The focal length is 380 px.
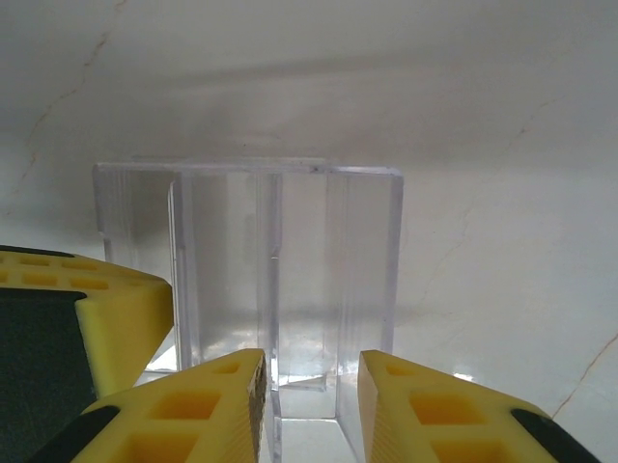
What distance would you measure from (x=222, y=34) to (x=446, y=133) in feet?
0.331

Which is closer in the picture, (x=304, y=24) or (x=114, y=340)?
(x=114, y=340)

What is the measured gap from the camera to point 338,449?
0.605 ft

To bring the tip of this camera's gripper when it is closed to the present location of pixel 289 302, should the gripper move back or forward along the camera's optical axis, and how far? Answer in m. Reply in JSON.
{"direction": "forward", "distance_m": 0.079}

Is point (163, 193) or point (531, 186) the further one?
point (163, 193)

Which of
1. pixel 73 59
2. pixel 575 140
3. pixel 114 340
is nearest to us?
pixel 114 340

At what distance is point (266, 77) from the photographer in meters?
0.158

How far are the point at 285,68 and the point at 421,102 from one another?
0.057 m

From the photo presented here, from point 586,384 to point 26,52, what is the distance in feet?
0.944

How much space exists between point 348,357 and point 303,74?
0.412 ft

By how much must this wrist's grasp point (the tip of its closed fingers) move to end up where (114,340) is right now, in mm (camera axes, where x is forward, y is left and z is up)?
(4, 52, 5)

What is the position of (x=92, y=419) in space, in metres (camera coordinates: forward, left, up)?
(0.060, 0.034, -0.030)

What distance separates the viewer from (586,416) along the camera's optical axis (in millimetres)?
166

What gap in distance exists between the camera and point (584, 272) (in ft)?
0.509

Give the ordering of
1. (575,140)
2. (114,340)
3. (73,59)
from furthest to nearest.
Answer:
(73,59)
(575,140)
(114,340)

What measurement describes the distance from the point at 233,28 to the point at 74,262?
0.360 feet

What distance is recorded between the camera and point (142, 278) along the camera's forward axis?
0.127 m

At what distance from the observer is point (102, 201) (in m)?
0.177

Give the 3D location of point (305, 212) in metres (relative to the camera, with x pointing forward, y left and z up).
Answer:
(0.164, 0.001, 0.008)

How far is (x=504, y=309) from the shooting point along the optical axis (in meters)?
0.162

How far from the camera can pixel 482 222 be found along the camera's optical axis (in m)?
0.157

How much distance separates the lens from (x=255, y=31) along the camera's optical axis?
15.5 centimetres

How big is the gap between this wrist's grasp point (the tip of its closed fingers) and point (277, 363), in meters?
0.085

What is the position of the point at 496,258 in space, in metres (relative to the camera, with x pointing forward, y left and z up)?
(0.159, -0.080, -0.012)

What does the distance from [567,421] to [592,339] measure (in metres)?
0.040

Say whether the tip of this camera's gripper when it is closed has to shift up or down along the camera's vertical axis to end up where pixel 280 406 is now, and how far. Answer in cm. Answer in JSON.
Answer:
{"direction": "down", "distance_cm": 5.0}
